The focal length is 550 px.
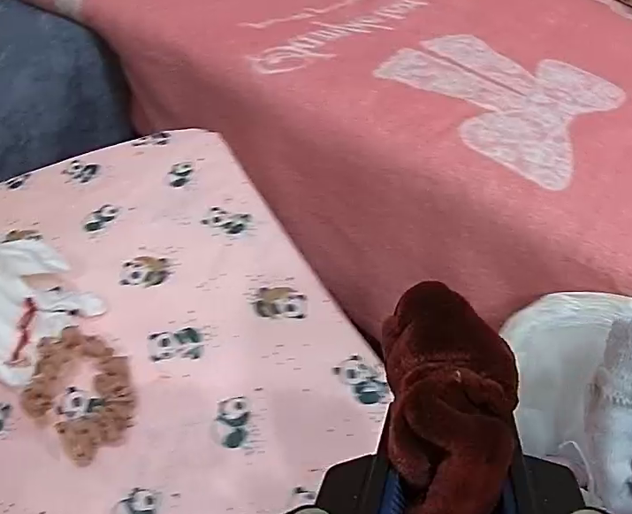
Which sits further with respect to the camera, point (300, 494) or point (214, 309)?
point (214, 309)

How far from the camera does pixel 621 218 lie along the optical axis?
0.394 metres

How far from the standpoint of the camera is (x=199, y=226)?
409mm

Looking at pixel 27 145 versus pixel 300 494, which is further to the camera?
pixel 27 145

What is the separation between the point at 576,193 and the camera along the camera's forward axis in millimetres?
409

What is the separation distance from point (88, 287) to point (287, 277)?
144 millimetres

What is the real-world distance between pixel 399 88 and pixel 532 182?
5.94 inches

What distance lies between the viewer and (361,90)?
472 mm

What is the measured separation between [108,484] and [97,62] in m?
0.579

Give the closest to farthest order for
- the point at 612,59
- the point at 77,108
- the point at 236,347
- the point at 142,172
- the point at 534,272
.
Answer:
the point at 236,347 < the point at 534,272 < the point at 142,172 < the point at 612,59 < the point at 77,108

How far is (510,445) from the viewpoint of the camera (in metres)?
0.086

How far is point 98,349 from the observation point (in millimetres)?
310

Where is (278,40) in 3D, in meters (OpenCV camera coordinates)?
(-0.046, -0.219, 0.526)

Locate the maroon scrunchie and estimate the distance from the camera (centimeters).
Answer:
(452, 454), 8.4 centimeters

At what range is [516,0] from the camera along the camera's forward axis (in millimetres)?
705

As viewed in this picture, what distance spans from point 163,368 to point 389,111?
279 millimetres

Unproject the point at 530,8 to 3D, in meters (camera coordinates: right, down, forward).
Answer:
(0.293, -0.370, 0.691)

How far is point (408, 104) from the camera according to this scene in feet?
1.506
